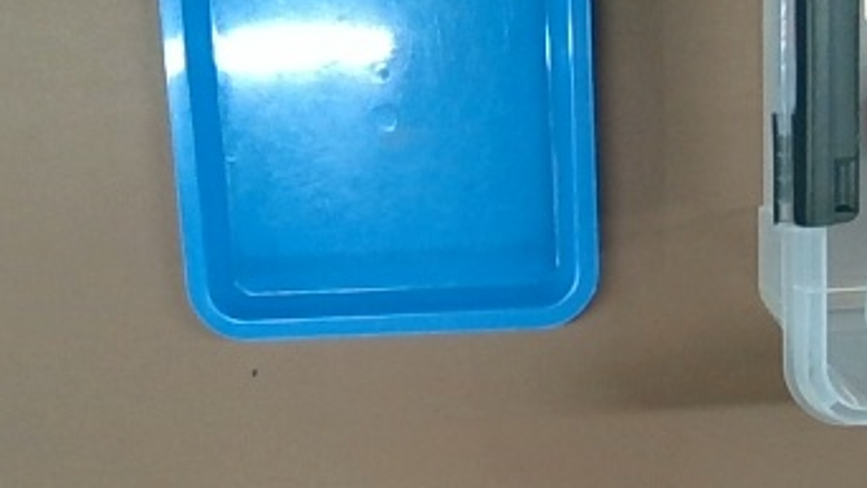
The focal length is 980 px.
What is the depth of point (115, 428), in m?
0.673
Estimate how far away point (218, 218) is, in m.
0.637
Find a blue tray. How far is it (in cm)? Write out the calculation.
Pixel: (206, 46)
Endpoints: (170, 76), (592, 49)
Apparent size = sqrt((592 - 170)^2 + (76 - 49)^2) = 423 px
Actual size ≈ 26.1 cm
Distance = focal length * actual size / apparent size = 980 * 26.1 / 423 = 60.5 cm
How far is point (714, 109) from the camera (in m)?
0.632
